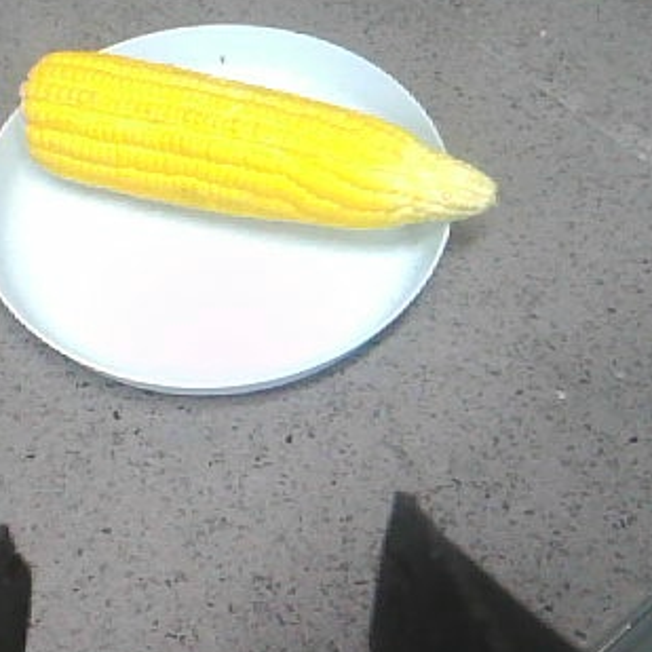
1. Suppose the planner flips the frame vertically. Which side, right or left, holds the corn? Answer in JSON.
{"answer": "left"}
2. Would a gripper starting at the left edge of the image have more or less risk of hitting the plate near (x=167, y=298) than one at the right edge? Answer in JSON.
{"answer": "more"}
